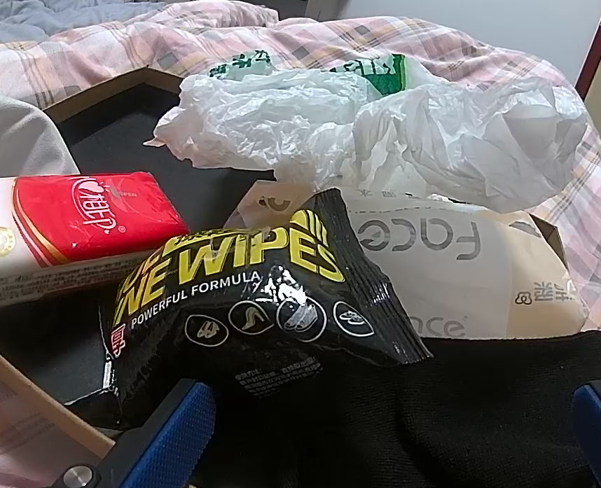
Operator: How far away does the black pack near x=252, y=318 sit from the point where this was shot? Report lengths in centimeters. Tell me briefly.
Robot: Roughly 9.8 cm from the viewpoint.
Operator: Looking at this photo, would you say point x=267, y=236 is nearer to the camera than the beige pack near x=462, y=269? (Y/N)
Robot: Y
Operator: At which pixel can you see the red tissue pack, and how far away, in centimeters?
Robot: x=63, y=234, 13.4 cm
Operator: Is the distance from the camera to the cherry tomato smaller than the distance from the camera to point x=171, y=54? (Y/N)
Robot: The camera can't see the cherry tomato from here.
